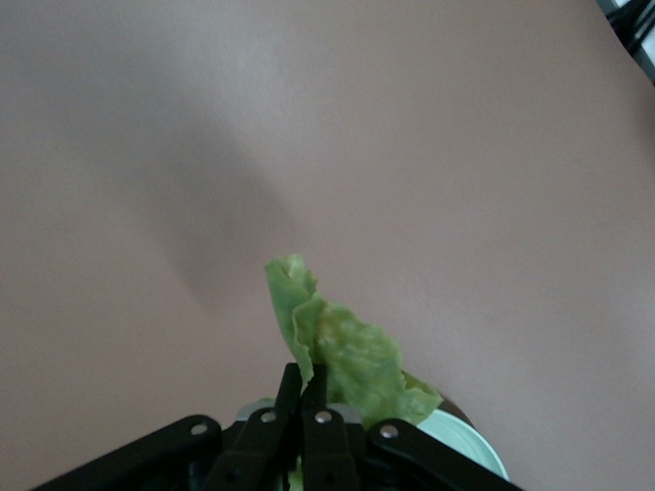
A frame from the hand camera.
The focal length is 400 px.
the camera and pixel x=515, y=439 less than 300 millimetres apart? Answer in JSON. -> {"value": false}
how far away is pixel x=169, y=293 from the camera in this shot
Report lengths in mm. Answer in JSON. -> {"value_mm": 349}
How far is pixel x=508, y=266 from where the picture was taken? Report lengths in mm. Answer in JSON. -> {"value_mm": 354}
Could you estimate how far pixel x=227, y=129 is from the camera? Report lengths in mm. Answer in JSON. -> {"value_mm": 340}
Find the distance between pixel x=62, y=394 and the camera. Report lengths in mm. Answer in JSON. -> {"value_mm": 354}
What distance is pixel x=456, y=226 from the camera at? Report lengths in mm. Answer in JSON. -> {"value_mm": 350}
